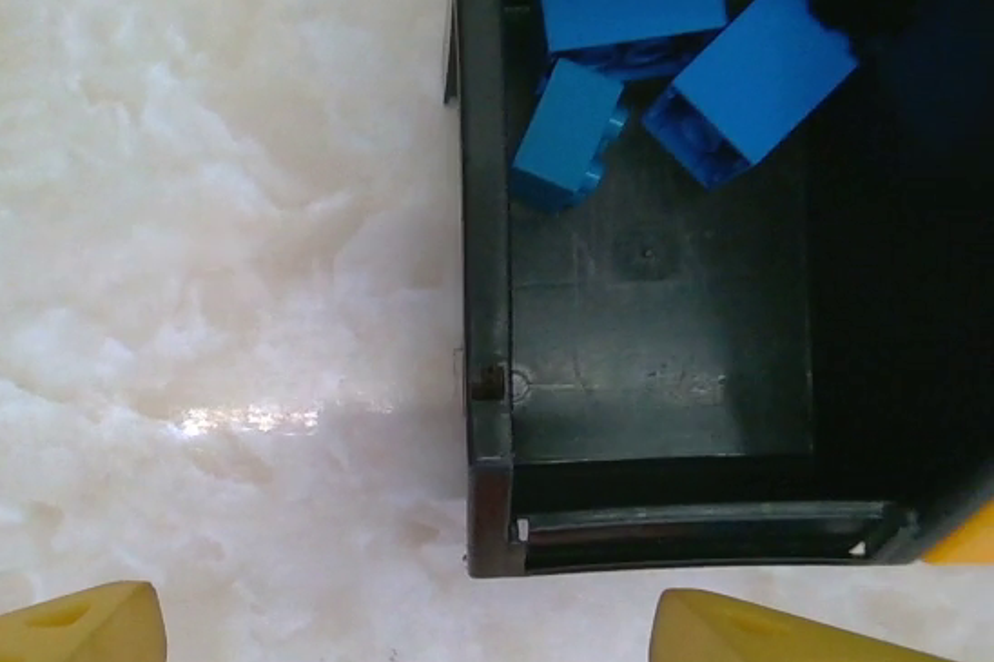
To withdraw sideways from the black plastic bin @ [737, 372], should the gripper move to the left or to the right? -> Left.
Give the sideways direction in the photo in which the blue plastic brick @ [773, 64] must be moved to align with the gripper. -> Left.
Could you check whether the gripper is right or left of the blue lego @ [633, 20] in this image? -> Left.
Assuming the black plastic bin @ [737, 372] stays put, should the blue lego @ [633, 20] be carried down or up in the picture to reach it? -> Down.
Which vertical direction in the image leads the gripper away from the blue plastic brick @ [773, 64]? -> Down.
